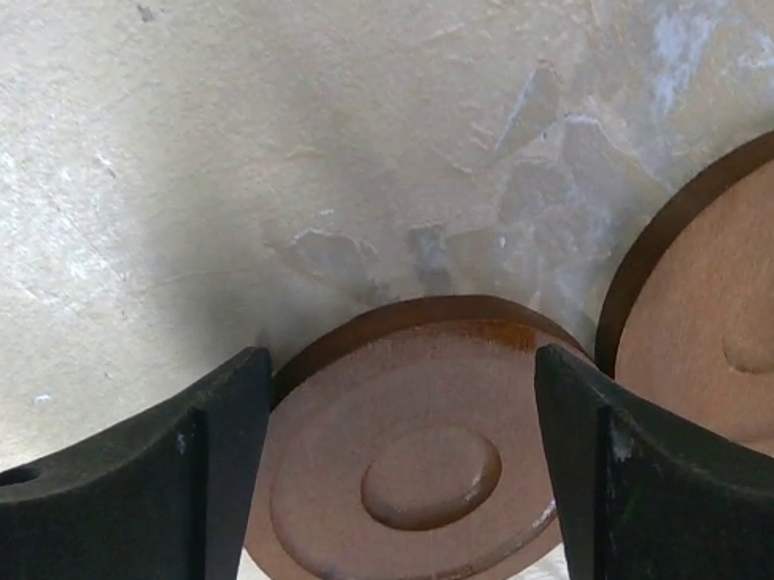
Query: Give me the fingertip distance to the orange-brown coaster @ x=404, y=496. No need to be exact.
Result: 5cm.
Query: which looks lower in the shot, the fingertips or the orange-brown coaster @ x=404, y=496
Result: The orange-brown coaster @ x=404, y=496.
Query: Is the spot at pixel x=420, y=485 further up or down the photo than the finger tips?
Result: Down.
